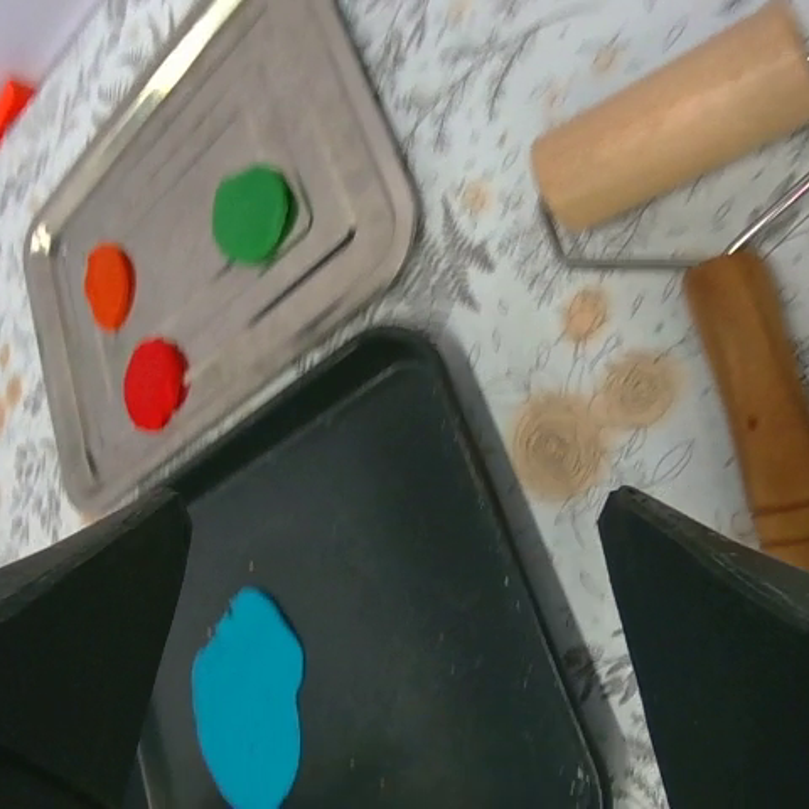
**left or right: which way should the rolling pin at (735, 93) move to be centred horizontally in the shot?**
left

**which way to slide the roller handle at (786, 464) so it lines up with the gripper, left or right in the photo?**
left

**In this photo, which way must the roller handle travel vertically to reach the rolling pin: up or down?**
up

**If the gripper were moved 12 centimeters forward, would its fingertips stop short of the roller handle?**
no

